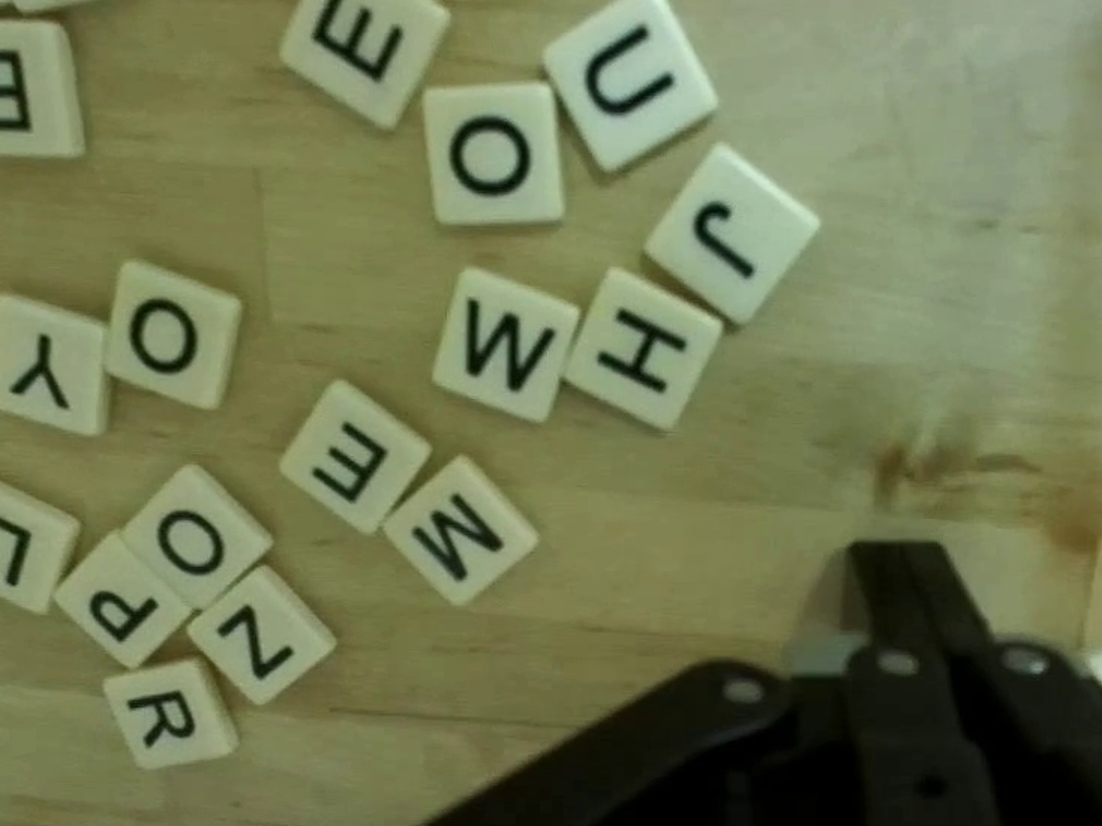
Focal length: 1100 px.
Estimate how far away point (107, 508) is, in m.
0.19
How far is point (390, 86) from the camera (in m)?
0.16
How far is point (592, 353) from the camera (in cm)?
16.3
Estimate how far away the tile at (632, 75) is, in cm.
15.1
